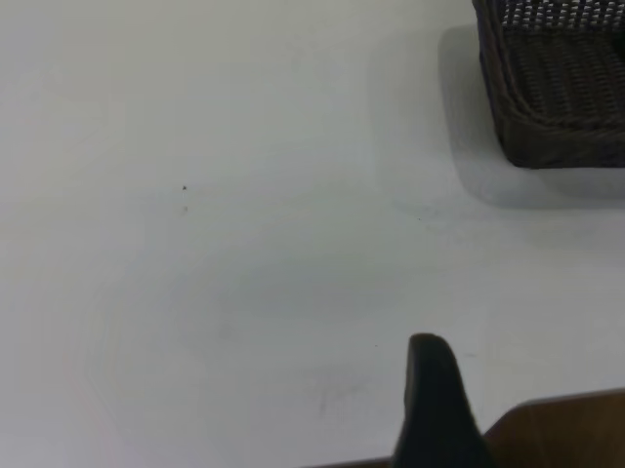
- I wonder if the basket is further away from the camera than the spot at pixel <498, 51>. Answer yes or no.
- yes
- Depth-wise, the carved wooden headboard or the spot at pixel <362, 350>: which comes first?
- not in view
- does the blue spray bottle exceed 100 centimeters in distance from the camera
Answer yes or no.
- not in frame
